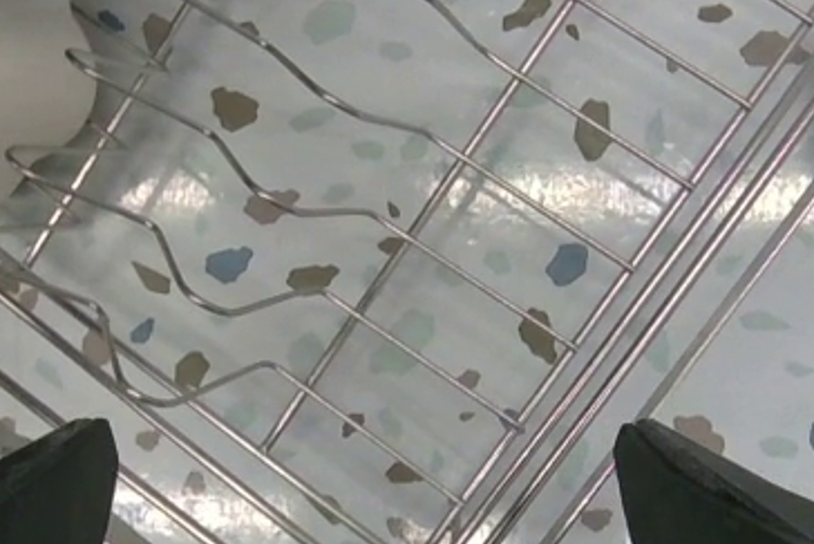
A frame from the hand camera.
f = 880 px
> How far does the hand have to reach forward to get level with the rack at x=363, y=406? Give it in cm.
about 9.9 centimetres
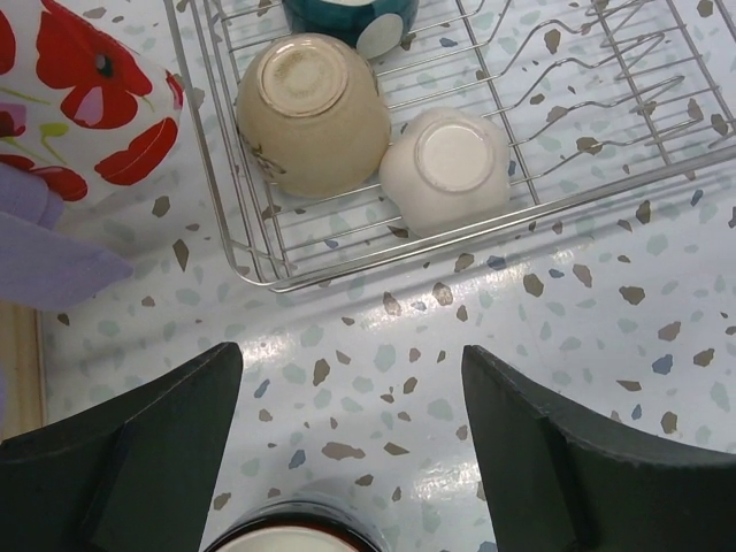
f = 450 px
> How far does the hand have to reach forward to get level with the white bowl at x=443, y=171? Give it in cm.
about 17.1 centimetres
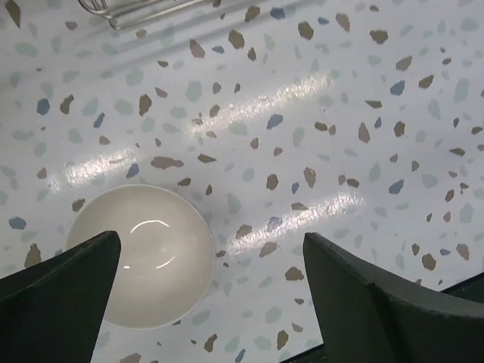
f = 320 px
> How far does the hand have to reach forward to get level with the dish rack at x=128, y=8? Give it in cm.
about 25.0 centimetres
